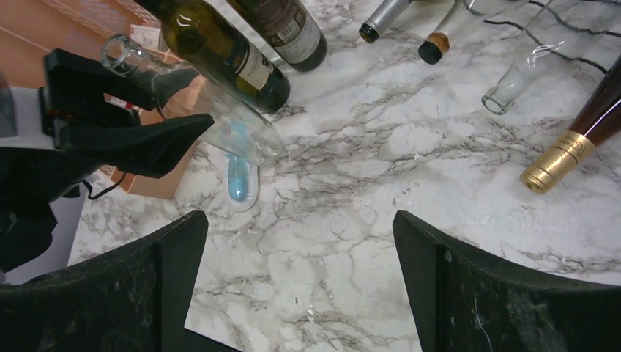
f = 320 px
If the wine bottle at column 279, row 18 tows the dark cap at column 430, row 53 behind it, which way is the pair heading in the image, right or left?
left

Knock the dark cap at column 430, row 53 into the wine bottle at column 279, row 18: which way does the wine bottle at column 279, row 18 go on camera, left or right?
left

